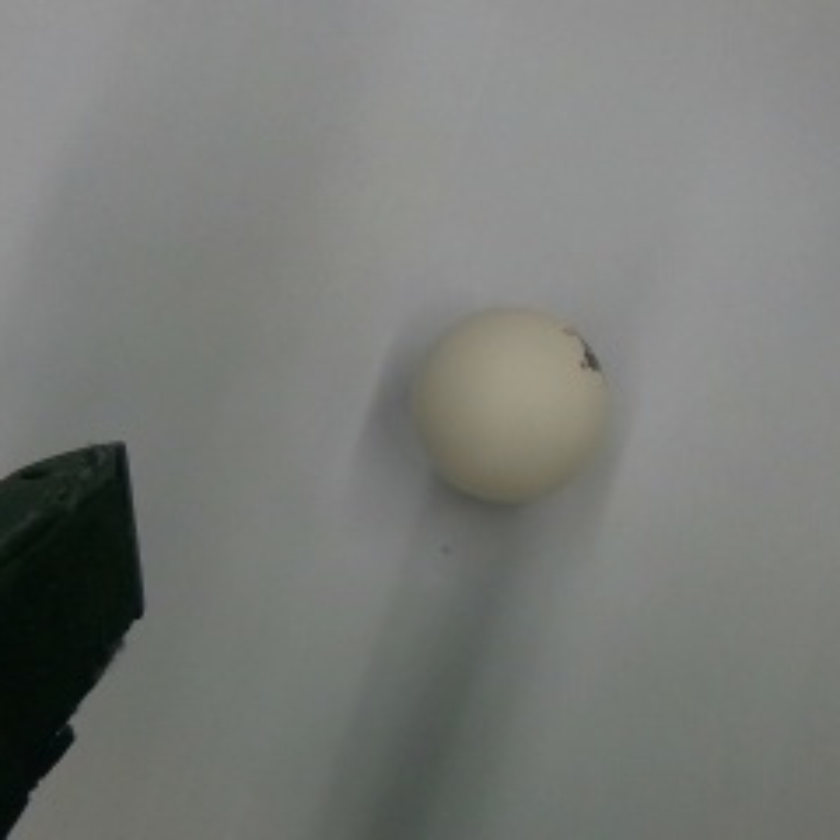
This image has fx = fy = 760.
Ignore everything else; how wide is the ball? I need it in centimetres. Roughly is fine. 4
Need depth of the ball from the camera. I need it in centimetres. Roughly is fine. 15
